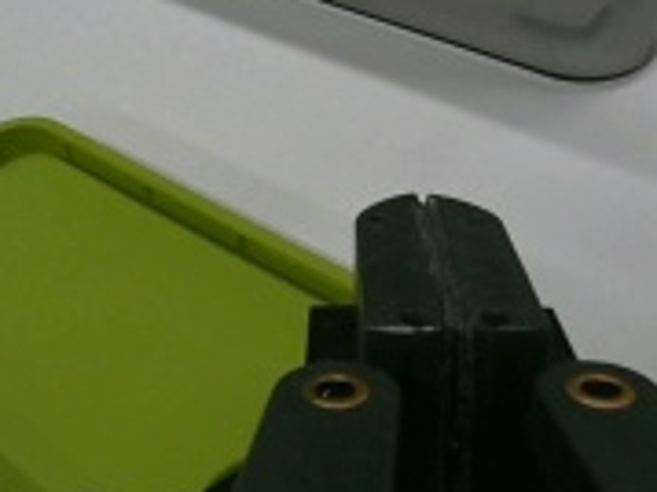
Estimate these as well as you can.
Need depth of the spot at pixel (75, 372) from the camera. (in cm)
Approx. 16.7 cm.
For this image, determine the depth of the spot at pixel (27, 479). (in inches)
Approx. 6.0 in.
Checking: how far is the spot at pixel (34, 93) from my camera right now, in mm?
Approx. 237 mm.
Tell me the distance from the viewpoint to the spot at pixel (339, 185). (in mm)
Approx. 193 mm.
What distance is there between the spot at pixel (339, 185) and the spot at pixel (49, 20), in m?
Approx. 0.132 m.
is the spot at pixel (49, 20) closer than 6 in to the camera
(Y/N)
N.
